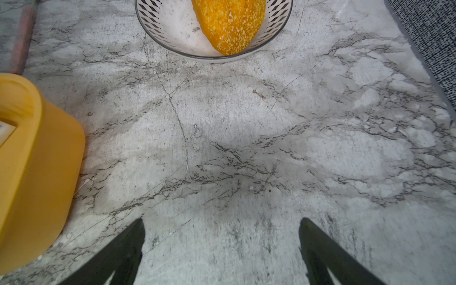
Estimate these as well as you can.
From which side should air be blown at the box at (x=36, y=160) to move it away from the photo's middle, left or right? right
Suppose someone pokes the box at (x=36, y=160) so it slides left in the picture; does it go away from the centre or toward the centre of the frame? away from the centre
